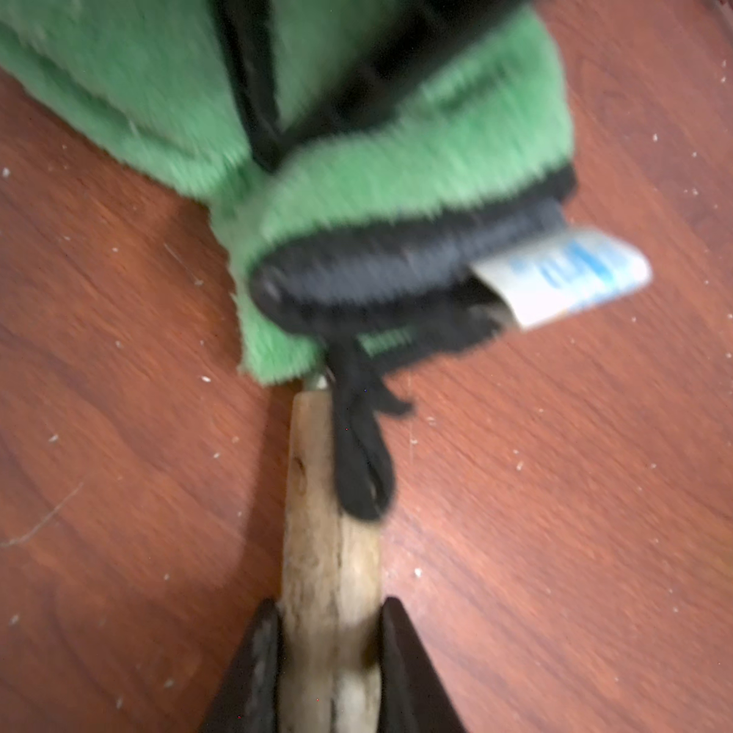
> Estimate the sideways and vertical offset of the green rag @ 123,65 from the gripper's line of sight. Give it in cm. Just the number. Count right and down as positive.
-4, -10
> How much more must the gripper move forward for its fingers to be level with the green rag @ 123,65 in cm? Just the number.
4
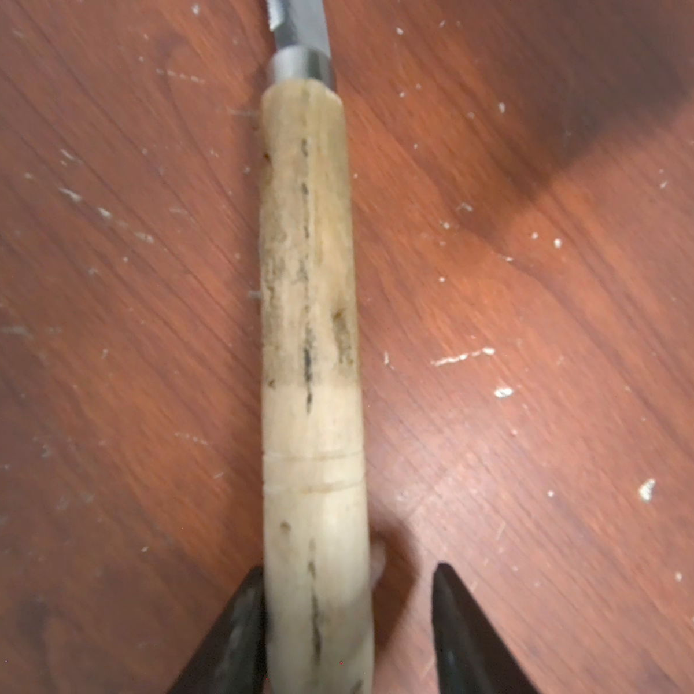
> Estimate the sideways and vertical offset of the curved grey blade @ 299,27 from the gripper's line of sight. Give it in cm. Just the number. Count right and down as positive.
-1, -11
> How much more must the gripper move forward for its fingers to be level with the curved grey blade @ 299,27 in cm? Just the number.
6
